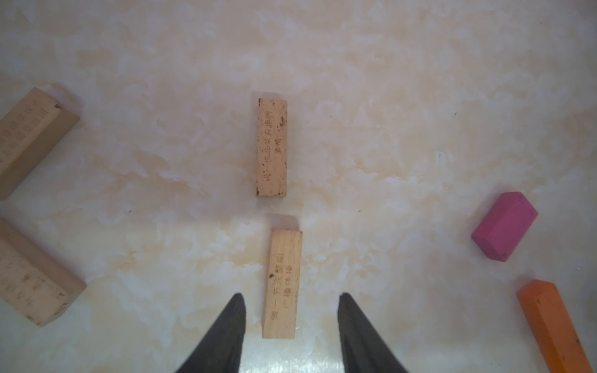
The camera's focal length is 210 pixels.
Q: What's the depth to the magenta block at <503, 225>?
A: 19.2 cm
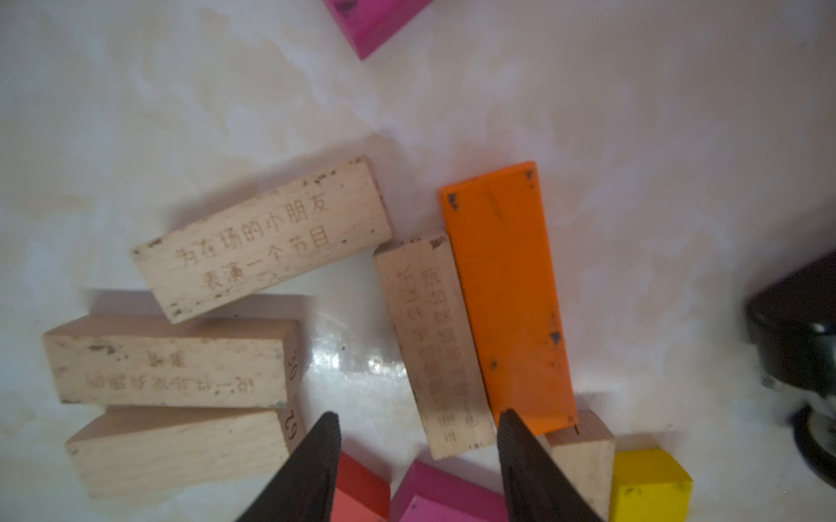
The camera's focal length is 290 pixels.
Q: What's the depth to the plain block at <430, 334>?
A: 9.7 cm
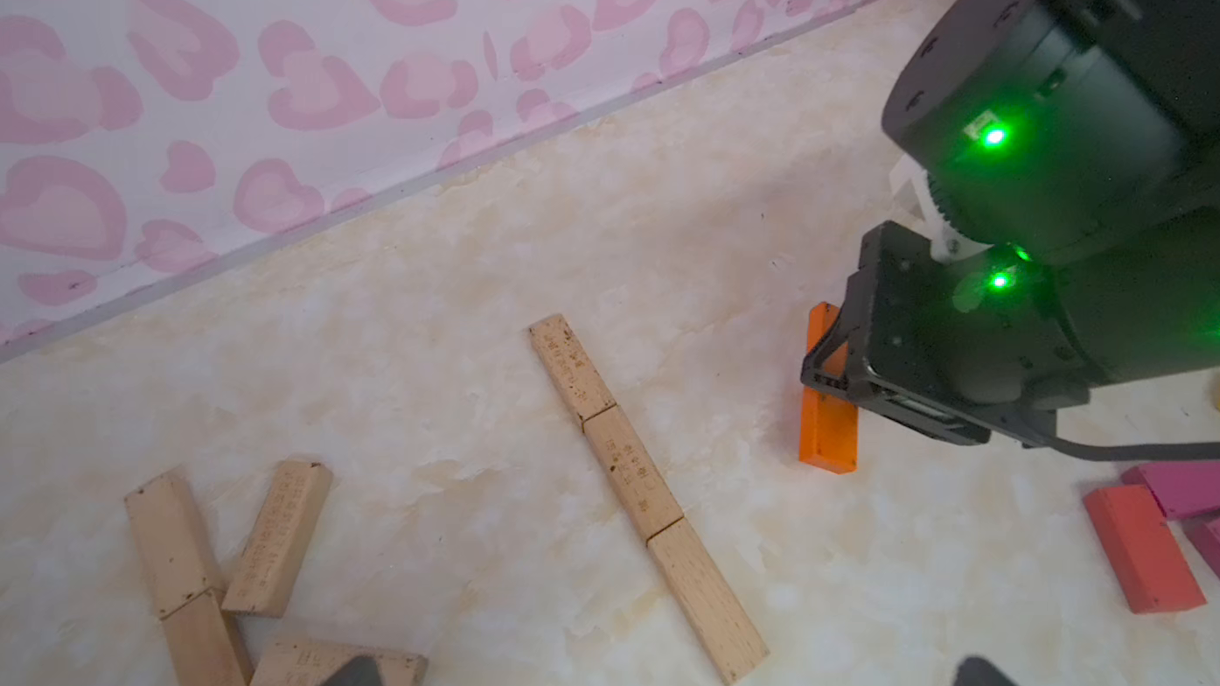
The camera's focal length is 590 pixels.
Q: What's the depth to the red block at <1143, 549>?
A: 31.0 cm
